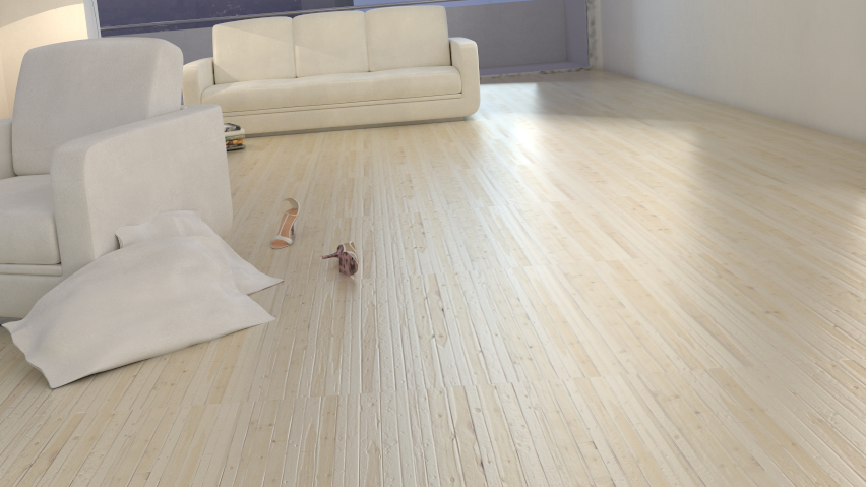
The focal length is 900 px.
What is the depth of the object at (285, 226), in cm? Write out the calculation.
Endpoints: (293, 198), (278, 248)
Physical size: about 20.9 cm
Size in the image = sqrt((293 - 278)^2 + (248 - 198)^2) = 52 px
Depth = focal length * physical size / size in the image = 900 * 20.9 / 52 = 361.7 cm
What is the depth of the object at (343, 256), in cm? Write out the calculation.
Endpoints: (326, 259), (351, 242)
Physical size: about 10.5 cm
Size in the image = sqrt((351 - 326)^2 + (259 - 242)^2) = 30 px
Depth = focal length * physical size / size in the image = 900 * 10.5 / 30 = 315.0 cm
